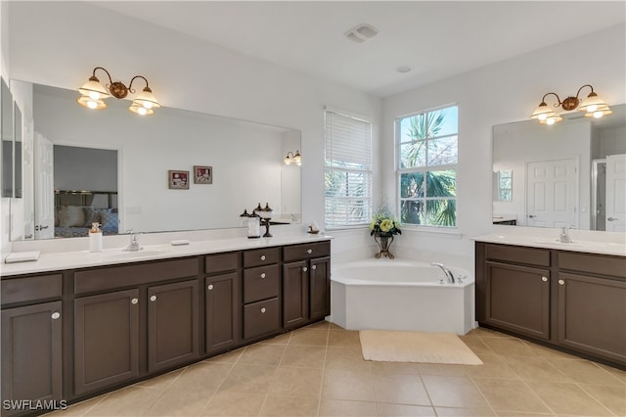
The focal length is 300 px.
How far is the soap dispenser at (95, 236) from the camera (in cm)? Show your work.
Edges: (95, 221), (95, 251)
Actual size ~ 22.9 cm
Size in pixels = 251 - 221 = 30 px
Distance from the camera = focal length * actual size / size in pixels = 300 * 22.9 / 30 = 229.0 cm
